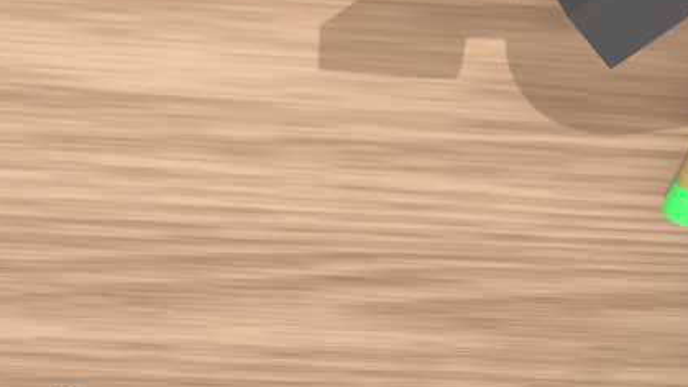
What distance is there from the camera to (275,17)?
202 mm

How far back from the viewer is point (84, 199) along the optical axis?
0.795 ft

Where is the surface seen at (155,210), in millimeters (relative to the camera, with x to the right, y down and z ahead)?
(-64, 6, 247)

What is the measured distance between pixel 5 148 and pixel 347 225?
0.374 ft

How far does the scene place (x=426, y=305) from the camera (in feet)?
0.93

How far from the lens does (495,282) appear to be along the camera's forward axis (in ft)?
0.91

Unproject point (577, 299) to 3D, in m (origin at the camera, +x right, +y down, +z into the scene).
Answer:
(0.089, 0.041, 0.286)

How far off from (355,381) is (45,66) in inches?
7.20

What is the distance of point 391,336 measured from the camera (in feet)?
0.97

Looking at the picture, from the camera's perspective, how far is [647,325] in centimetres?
29.8

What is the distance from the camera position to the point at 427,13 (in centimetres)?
20.4

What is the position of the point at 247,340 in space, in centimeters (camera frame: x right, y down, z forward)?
(-3.9, 5.9, 29.5)

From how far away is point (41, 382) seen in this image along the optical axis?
30.9 centimetres

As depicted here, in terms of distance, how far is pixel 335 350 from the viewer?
0.30 metres
